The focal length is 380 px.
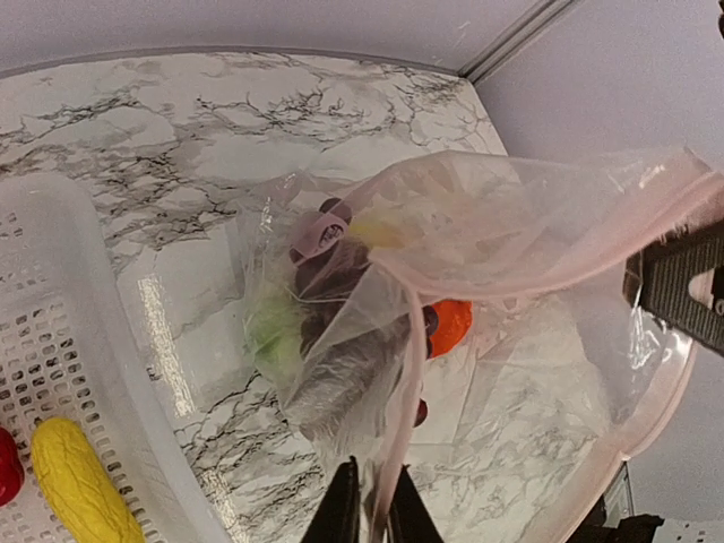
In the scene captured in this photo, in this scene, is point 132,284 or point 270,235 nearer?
point 132,284

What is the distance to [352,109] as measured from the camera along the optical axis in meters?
0.43

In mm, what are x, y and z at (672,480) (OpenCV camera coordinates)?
(531, 352, 457)

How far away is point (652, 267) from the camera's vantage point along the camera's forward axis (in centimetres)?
8.3

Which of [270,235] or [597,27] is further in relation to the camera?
[597,27]

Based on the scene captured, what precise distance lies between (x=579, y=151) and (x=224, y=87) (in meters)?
0.51

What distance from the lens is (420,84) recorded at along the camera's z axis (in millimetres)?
513

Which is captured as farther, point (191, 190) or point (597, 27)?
point (597, 27)

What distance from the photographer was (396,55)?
52.2 cm

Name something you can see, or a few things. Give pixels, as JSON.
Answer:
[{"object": "pink zipper strip", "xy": [398, 396]}]

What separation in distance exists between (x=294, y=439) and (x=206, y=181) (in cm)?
23.4

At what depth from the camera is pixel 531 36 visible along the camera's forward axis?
0.51 metres

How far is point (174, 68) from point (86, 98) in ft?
0.33

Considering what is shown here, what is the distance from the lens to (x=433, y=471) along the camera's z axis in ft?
1.12

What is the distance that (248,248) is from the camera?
0.32 metres

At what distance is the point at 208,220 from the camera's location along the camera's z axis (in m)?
0.30

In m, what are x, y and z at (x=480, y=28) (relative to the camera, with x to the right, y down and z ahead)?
(0.176, -0.396, 0.499)

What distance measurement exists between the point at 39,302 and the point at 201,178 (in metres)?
0.18
